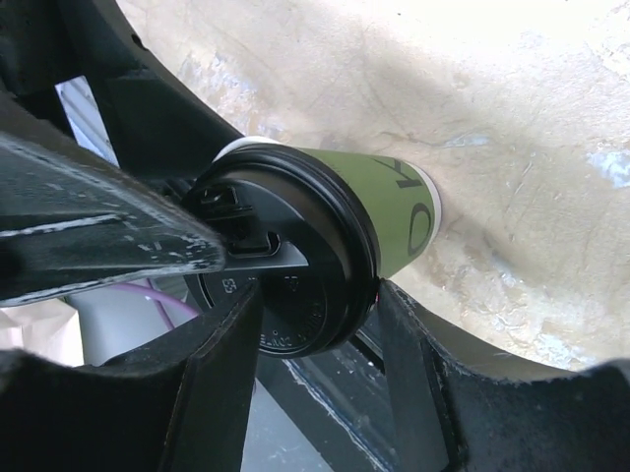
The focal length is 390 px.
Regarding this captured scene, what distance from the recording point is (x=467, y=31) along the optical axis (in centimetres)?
19.6

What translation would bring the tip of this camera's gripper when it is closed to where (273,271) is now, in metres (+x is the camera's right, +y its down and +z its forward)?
(-0.016, -0.007, -0.011)

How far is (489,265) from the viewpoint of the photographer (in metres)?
0.212

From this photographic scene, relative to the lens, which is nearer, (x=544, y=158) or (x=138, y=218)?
(x=138, y=218)

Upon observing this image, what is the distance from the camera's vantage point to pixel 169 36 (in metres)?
0.354

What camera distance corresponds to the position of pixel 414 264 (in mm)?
241

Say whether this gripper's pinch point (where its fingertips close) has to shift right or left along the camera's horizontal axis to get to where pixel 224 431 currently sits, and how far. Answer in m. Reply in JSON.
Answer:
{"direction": "left", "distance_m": 0.022}

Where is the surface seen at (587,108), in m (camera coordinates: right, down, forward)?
(0.118, -0.060, 0.171)

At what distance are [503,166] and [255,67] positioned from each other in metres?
0.198

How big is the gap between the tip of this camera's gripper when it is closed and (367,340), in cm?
14.1

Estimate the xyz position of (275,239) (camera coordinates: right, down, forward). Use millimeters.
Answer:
(-16, -1, 134)

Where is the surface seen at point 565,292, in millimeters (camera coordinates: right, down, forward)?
(120, 25, 190)

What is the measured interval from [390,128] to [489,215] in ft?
0.256

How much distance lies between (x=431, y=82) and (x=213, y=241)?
155 mm

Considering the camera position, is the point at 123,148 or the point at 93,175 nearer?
the point at 93,175

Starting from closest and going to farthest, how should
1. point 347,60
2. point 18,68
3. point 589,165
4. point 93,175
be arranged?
point 93,175
point 18,68
point 589,165
point 347,60

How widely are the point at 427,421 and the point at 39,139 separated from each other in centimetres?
12.1

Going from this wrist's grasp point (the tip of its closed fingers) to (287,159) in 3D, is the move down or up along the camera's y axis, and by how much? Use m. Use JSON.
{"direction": "up", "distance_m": 0.047}

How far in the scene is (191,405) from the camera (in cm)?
6.9

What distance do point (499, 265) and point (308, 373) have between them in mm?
178

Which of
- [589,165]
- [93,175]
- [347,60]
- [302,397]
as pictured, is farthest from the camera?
[302,397]

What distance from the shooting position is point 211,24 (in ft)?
1.035

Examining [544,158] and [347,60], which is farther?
[347,60]

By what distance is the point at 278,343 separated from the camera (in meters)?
0.150

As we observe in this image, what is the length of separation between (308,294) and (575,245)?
0.136m

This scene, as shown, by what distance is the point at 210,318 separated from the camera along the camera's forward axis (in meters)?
0.102

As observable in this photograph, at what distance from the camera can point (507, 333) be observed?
0.698ft
